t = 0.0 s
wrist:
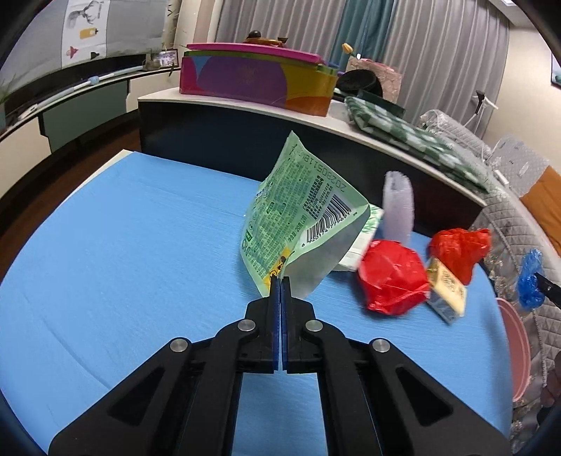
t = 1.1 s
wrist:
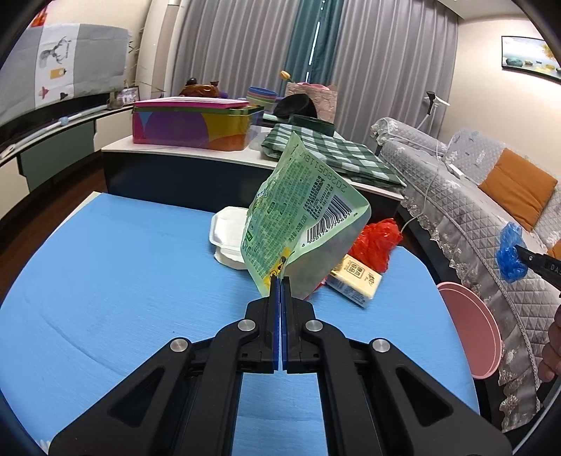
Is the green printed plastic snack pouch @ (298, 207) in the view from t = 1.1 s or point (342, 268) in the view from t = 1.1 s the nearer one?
The green printed plastic snack pouch @ (298, 207) in the view from t = 1.1 s.

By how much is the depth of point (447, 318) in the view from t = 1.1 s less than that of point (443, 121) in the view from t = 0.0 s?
867 mm.

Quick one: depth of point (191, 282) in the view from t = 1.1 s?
About 241 mm.

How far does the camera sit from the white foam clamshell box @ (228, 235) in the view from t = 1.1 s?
About 278 mm.

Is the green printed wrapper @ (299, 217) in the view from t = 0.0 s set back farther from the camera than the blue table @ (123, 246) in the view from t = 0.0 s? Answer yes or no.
No.

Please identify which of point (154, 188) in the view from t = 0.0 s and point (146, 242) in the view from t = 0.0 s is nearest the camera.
Point (146, 242) in the view from t = 0.0 s.

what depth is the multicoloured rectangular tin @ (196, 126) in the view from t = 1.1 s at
About 319 mm.

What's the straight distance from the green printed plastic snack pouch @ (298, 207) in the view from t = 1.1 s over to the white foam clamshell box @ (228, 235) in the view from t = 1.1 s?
About 168 mm.

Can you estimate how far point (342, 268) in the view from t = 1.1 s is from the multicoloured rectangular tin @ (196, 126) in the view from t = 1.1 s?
About 320 mm.

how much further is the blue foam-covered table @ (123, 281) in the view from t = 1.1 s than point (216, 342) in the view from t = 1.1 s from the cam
About 144 mm.

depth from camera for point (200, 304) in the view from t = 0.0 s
About 158 mm.

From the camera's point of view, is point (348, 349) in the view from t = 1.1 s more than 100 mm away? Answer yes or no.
No.

